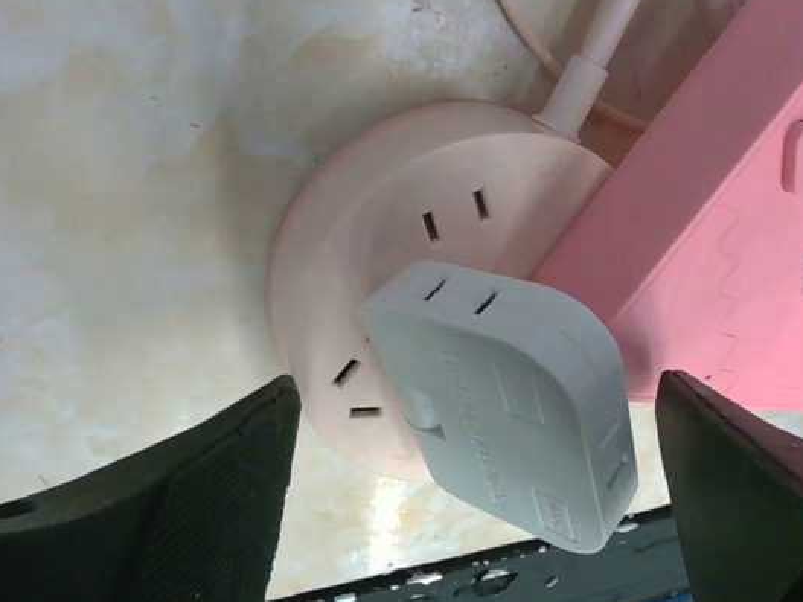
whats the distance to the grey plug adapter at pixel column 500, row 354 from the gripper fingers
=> 1.3 inches.
